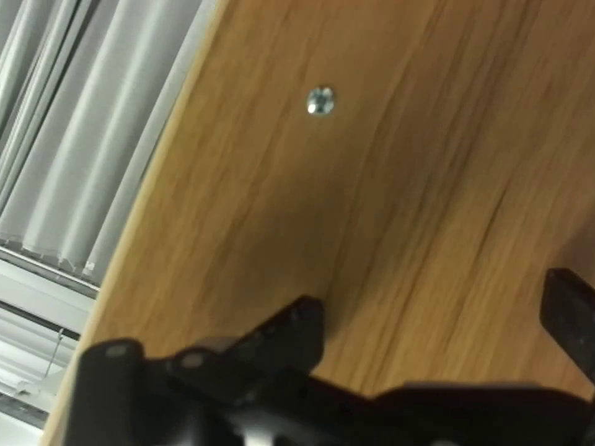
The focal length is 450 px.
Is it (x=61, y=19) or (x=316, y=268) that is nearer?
(x=316, y=268)

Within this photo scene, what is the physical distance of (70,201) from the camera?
2780 mm

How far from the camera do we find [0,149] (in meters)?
2.734

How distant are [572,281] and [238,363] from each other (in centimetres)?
10.5

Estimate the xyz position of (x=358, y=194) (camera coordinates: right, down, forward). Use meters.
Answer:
(0.021, -0.010, 0.155)

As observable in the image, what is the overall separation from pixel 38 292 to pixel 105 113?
43.95 inches

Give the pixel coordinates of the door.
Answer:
(398, 161)

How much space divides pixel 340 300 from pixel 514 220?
0.068 metres

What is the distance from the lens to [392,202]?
6.12 inches

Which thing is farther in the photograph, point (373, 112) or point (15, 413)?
point (15, 413)

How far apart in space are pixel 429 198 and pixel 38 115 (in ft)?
10.127

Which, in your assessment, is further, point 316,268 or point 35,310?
point 35,310

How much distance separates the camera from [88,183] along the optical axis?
2787 millimetres

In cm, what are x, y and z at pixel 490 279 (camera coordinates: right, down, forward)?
(7.0, 2.0, 16.0)

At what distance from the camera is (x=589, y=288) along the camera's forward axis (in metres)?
0.131

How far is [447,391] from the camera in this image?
9.2 cm

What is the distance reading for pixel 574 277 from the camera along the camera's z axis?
138 mm

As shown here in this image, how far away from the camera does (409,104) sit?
0.495 feet
